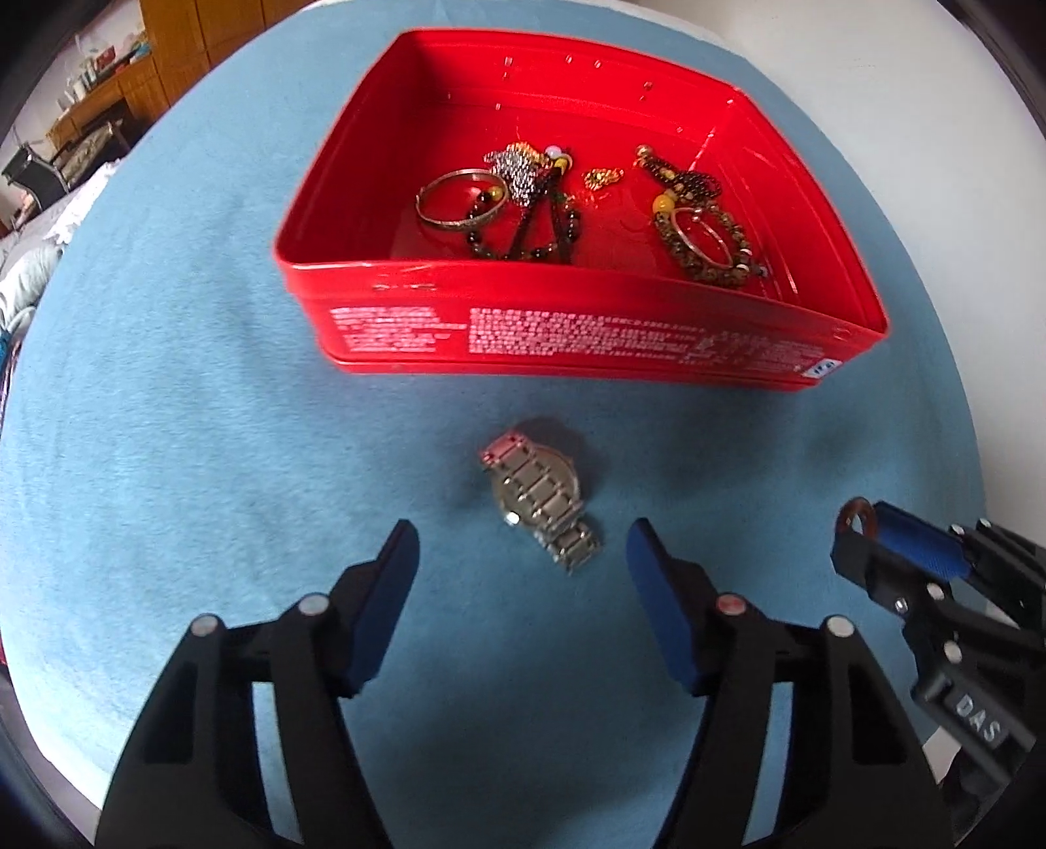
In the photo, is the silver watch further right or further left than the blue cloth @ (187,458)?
right

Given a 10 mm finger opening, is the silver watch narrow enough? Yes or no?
no

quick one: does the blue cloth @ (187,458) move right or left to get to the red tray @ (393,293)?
right

